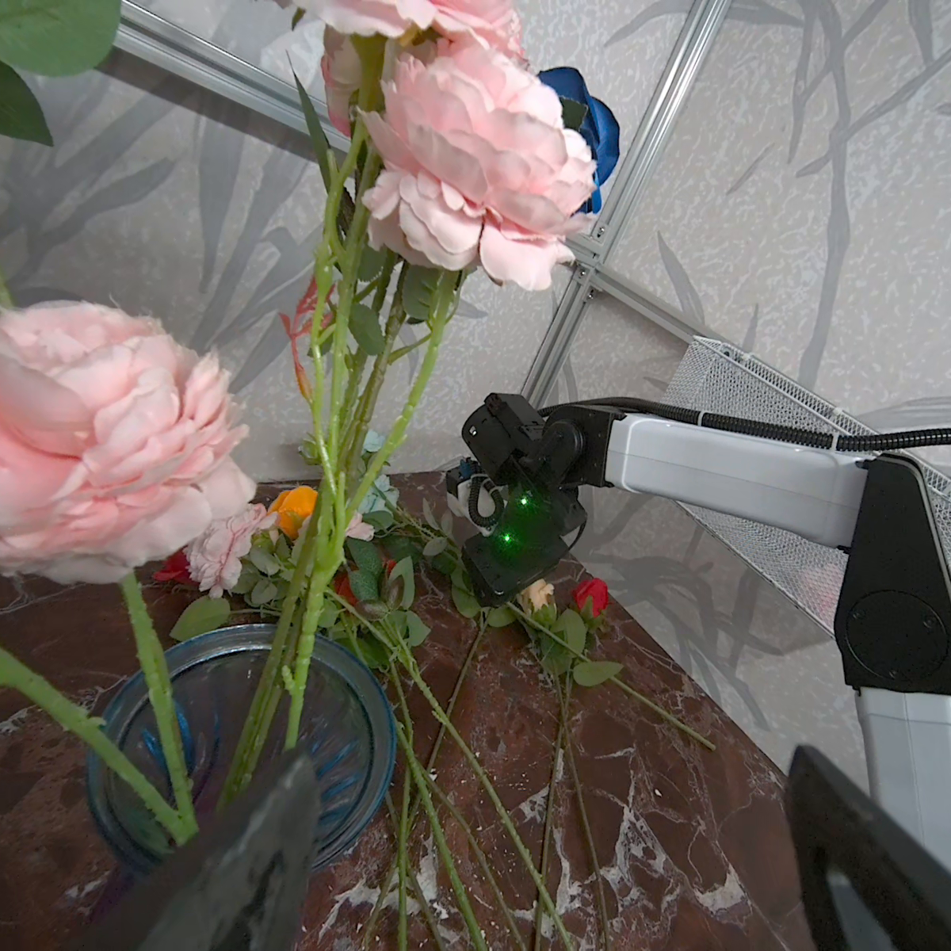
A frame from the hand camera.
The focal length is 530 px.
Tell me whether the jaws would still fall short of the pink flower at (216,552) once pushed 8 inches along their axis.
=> yep
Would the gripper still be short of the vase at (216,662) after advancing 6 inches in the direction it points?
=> nope
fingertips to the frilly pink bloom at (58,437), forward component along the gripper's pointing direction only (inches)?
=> 2.1 inches
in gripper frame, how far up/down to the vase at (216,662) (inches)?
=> down: 3.0 inches
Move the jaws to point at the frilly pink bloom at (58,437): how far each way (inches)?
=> left: 4.4 inches, then up: 1.6 inches
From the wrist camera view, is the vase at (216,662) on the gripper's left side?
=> yep
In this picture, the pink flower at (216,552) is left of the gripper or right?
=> left
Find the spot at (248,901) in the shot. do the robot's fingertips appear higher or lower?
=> higher
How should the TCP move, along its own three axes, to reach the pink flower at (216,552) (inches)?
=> left: 10.7 inches, then down: 6.5 inches, then forward: 12.1 inches
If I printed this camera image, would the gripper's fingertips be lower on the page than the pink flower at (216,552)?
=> yep
